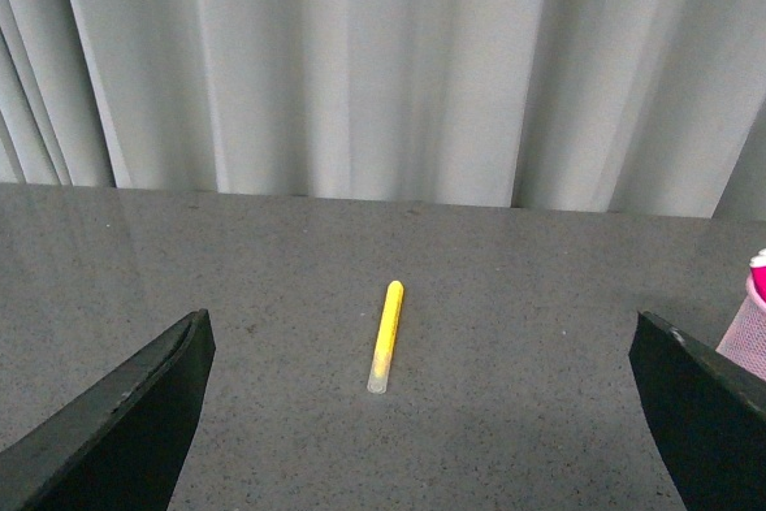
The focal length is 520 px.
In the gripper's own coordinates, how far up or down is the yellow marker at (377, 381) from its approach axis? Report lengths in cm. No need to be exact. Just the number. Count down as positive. 25
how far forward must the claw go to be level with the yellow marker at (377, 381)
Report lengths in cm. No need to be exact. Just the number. 22
